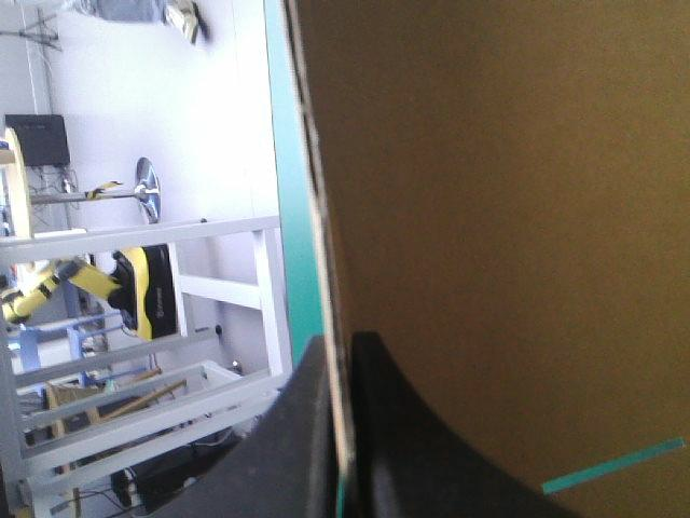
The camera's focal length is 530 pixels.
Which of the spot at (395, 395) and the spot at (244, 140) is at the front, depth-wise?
The spot at (395, 395)
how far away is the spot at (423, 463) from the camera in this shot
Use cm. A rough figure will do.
7 centimeters
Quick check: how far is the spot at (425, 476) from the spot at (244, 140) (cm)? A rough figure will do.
199 centimeters
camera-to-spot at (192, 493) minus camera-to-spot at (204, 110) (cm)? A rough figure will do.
-216 centimeters
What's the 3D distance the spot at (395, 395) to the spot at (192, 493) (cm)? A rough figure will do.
4 centimeters
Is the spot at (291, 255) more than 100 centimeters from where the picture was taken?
Nope
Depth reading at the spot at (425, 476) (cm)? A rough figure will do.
7 centimeters
